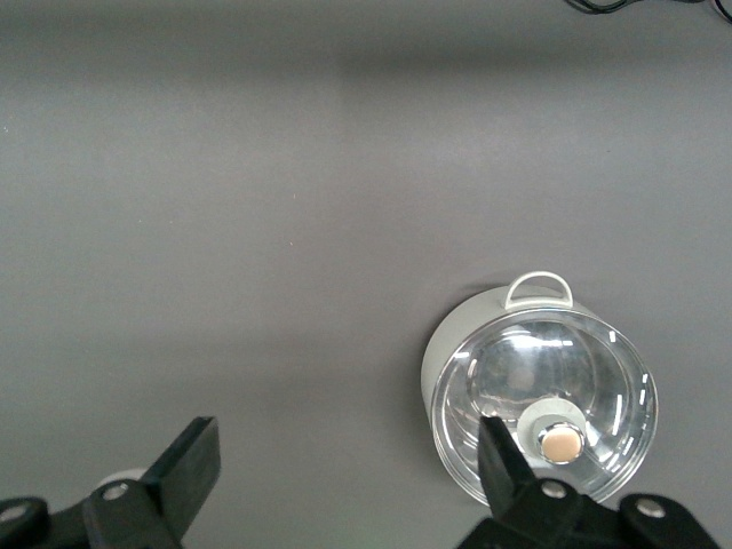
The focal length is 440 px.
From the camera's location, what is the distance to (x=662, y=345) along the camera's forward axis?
1.930 ft

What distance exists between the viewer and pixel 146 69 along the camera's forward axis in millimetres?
566

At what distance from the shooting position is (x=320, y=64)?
1.818ft

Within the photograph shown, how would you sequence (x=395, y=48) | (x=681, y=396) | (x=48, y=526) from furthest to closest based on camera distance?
(x=681, y=396) → (x=395, y=48) → (x=48, y=526)

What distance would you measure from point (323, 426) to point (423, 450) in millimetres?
147

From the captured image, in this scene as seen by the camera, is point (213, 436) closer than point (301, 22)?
Yes

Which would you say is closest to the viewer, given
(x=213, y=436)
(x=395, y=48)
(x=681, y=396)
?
(x=213, y=436)

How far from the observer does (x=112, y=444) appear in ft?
2.130

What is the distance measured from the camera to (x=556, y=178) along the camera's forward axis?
0.562 metres

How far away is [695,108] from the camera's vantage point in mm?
541

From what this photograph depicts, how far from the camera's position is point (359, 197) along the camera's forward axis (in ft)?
1.893

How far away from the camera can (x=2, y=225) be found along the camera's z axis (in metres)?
0.606

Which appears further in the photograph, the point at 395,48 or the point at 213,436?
the point at 395,48

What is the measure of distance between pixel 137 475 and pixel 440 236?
0.565m

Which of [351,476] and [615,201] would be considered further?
[351,476]

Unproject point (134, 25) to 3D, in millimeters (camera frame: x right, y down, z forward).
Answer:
(-299, -319, 558)

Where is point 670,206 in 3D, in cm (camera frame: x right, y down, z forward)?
(38.5, -8.9, 56.0)

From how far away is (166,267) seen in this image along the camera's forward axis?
0.605 metres

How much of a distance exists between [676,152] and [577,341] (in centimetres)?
26.9

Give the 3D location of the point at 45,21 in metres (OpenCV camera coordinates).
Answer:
(-0.414, -0.326, 0.563)

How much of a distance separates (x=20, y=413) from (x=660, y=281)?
0.922m

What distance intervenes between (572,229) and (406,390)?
308 millimetres

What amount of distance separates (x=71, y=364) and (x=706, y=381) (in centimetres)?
88.7
